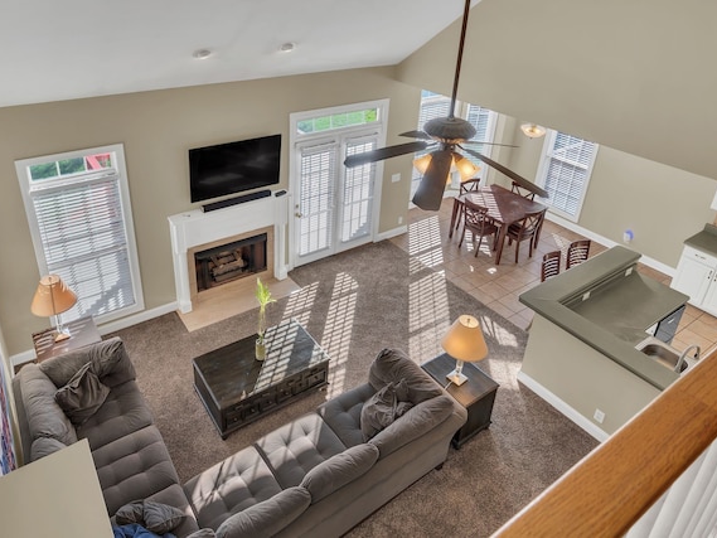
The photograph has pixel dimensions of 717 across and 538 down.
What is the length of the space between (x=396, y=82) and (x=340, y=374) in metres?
4.14

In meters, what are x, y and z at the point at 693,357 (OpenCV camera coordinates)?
(3.14, 0.83, 5.16)

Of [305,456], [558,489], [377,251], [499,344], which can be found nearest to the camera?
[558,489]

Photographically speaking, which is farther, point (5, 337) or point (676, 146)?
point (5, 337)

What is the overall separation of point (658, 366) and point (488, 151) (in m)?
6.05

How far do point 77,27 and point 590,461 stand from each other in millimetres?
3990

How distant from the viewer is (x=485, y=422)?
17.6 ft

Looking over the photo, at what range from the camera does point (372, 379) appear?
5158mm

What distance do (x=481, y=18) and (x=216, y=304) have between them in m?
4.57

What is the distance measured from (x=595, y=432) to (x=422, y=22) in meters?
4.59

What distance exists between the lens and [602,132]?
5025mm

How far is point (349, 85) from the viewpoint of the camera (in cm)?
716

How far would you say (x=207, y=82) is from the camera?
5823 mm

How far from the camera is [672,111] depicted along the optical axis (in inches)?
177

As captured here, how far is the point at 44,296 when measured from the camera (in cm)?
490

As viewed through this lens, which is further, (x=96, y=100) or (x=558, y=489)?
(x=96, y=100)

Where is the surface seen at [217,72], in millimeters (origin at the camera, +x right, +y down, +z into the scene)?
(-1443, -2008, 5568)

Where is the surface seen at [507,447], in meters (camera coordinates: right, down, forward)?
(1.43, 1.72, 5.26)

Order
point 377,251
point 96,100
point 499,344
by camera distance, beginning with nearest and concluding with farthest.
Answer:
1. point 96,100
2. point 499,344
3. point 377,251

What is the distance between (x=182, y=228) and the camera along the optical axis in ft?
20.6

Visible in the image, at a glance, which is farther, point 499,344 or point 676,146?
point 499,344

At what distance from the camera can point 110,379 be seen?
4967 millimetres

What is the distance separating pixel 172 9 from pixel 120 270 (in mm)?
3472
